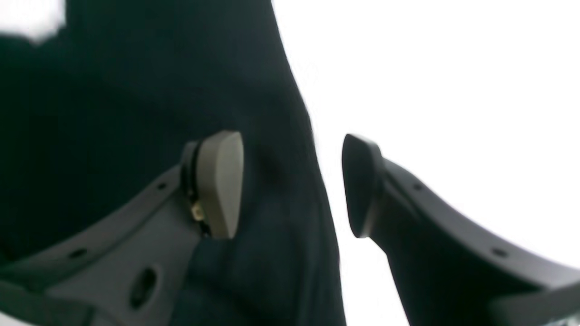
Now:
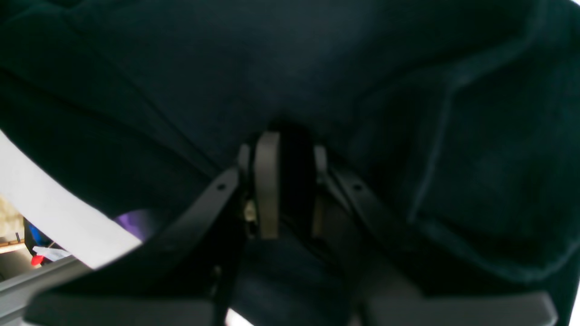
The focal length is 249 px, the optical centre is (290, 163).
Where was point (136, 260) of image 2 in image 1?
on the gripper
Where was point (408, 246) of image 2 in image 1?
on the gripper
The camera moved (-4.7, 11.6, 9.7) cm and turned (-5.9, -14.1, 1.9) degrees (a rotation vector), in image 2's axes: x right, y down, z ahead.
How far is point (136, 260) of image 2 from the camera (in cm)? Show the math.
In image 1: it moves with the camera, so can't triangulate
Depth ≈ 5.5 cm
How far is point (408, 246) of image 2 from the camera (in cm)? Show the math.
In image 1: it moves with the camera, so can't triangulate
Depth ≈ 5.9 cm
